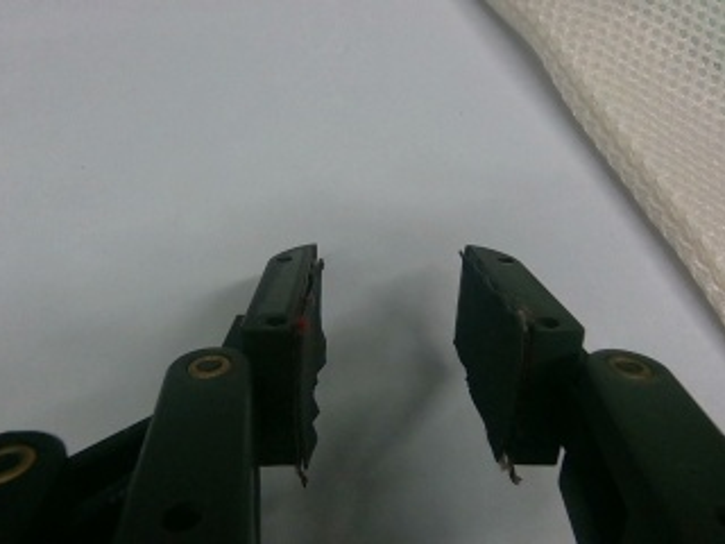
Could you estimate how far the spot at [121, 459] is from the camera?
1. 4.2 cm
2. 6.3 cm
2
Could you estimate how far the spot at [257, 336] is from the camera?
1. 7.1 cm
2. 1.5 cm
3. 4.2 cm
4. 2.5 cm
1
Could you estimate how far the spot at [683, 177] is from the camera?
1. 30.4 cm
2. 6.3 cm
3. 13.9 cm
3
